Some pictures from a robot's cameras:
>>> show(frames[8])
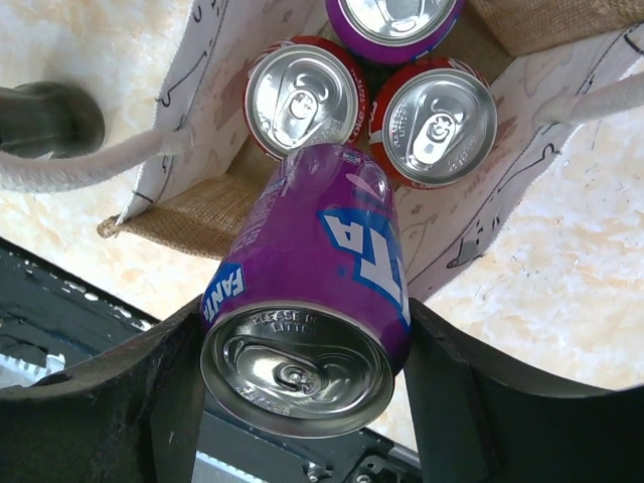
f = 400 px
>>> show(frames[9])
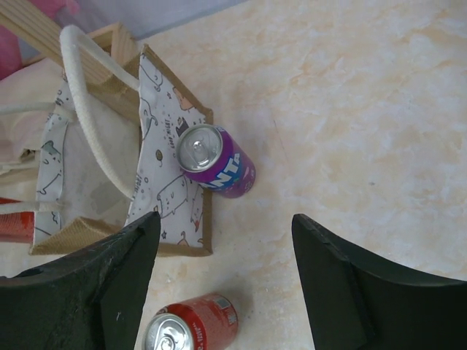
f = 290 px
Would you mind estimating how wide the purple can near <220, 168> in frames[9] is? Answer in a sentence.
The true width of the purple can near <220, 168> in frames[9] is 6.1 centimetres.
